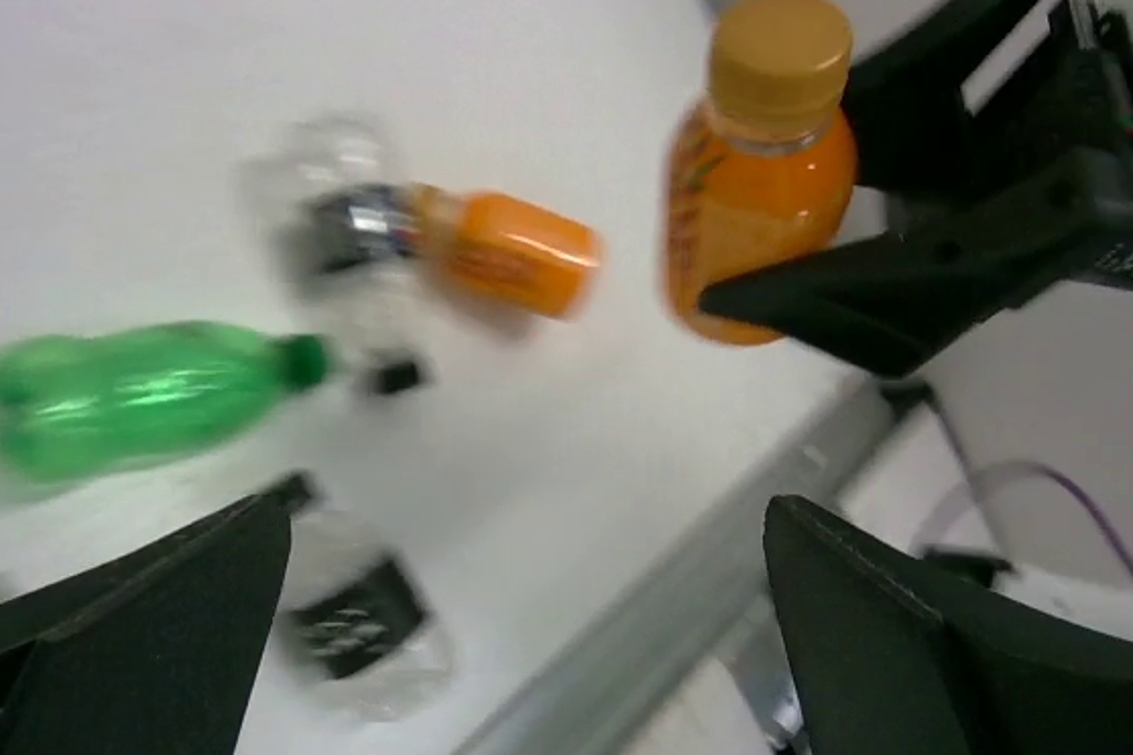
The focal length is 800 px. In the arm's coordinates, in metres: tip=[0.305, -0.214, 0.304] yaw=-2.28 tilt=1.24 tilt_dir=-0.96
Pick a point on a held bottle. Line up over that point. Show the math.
Held bottle: at (761, 169)
Where the gripper would land: (184, 595)
Offset right in the picture ~ 0.087 m
Offset up in the picture ~ 0.110 m
Picture right, in the arm's axes = (cos(yaw), sin(yaw)) = (cos(-2.28), sin(-2.28)) = (-0.651, -0.759)
Picture up, in the arm's axes = (-sin(yaw), cos(yaw)) = (0.759, -0.651)
Move = offset right * picture right + offset up * picture up = 0.087 * (-0.651, -0.759) + 0.110 * (0.759, -0.651) = (0.027, -0.138) m
Target = tip + move = (0.305, -0.214) + (0.027, -0.138) = (0.332, -0.352) m
Distance to move = sqrt(0.027**2 + (-0.138)**2) = 0.141 m
Lined up before the move (within 0.02 m)? 0.141 >= 0.02, so no
